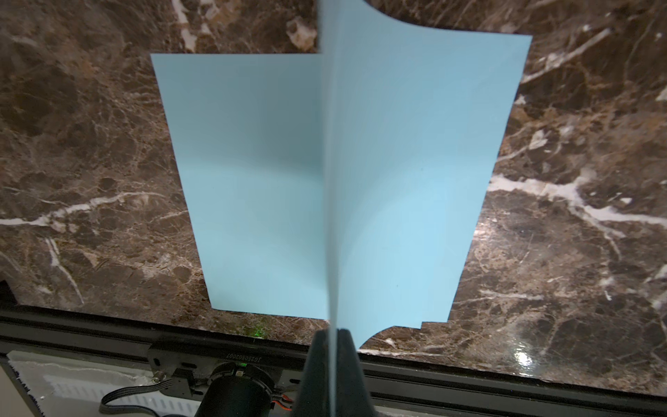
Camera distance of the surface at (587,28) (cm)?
11.8 centimetres
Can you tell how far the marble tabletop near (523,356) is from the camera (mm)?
200 millimetres
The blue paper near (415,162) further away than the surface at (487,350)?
No
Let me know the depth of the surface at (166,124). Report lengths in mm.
157 millimetres
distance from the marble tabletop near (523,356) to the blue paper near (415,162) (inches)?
7.5 inches
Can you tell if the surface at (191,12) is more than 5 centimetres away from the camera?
Yes
